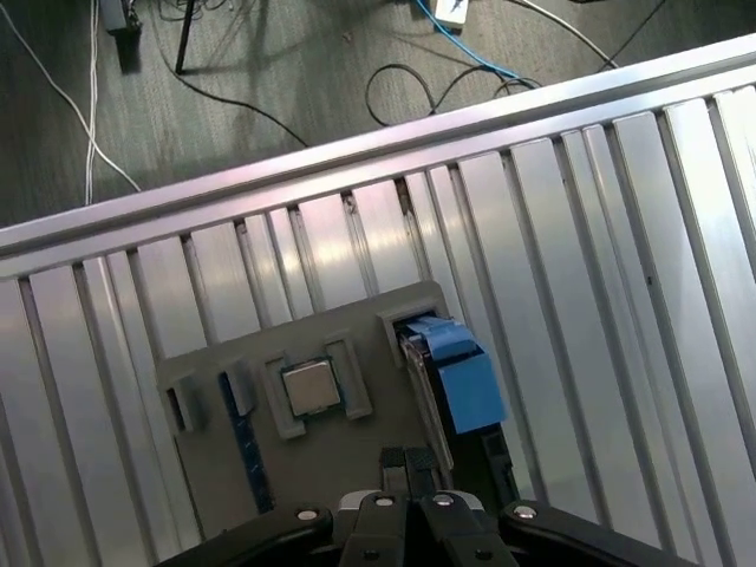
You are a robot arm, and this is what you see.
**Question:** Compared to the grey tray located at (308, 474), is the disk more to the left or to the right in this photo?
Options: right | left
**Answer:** right

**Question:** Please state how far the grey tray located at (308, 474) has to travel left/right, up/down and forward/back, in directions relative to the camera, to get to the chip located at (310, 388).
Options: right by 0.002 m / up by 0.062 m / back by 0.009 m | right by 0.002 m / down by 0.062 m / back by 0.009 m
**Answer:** right by 0.002 m / up by 0.062 m / back by 0.009 m

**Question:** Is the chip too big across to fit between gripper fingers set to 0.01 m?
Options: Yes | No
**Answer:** Yes

